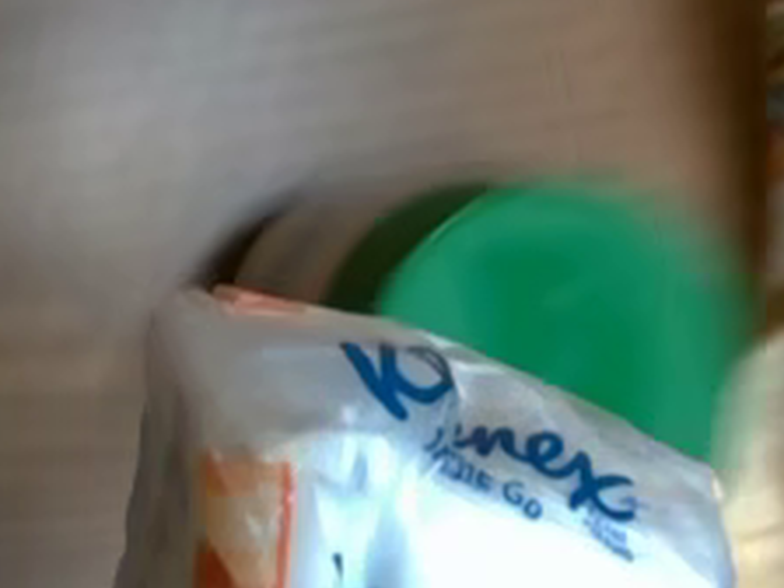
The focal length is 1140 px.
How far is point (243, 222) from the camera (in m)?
0.243
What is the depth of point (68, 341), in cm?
23.5
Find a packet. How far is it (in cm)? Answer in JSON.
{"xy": [425, 575], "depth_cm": 6.8}
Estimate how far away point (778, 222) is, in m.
0.260
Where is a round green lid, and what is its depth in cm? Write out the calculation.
Pixel: (572, 278)
Endpoints: (398, 213), (736, 357)
Size in pixels = √((736 − 398)² + (357 − 213)²) = 367 px
Real size ≈ 6.0 cm
Distance from the camera = focal length × real size ÷ size in pixels = 1140 × 6.0 ÷ 367 = 18.6 cm
